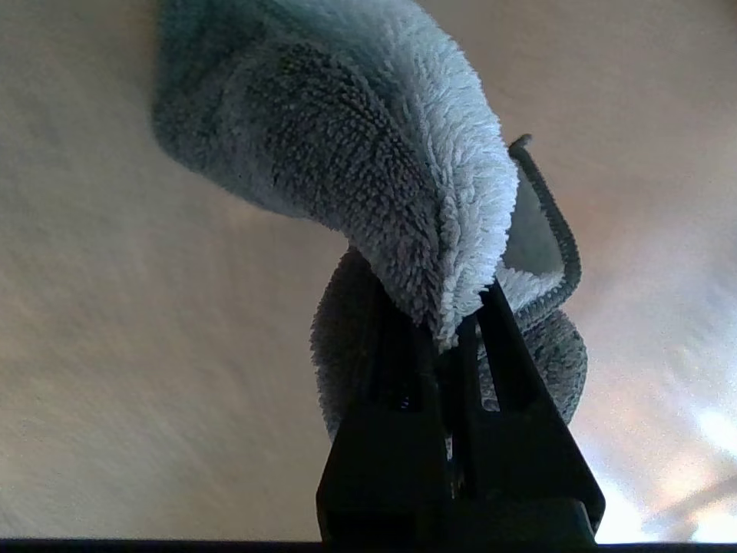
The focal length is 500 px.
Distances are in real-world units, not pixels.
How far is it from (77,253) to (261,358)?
0.10 meters

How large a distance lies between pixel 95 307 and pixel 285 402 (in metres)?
0.12

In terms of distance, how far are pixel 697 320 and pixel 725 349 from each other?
93 mm

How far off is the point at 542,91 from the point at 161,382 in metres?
0.24

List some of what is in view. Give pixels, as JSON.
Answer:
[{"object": "cloth", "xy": [358, 146]}]

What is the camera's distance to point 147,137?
19.3cm

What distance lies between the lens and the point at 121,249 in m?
0.21

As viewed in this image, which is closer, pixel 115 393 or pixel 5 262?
pixel 5 262

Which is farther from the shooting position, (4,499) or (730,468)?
(730,468)

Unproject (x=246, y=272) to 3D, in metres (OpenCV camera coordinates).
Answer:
(-0.058, -0.002, 0.242)

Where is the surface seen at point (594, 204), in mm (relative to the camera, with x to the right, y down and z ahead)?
(141, -45, 306)

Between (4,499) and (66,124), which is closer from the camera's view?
(66,124)

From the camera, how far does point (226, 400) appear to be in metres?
0.28

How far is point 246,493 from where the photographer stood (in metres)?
0.34

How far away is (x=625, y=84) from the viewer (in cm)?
26.2

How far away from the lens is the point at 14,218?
0.19 metres

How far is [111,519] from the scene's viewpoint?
0.986 feet

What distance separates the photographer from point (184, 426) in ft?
0.92
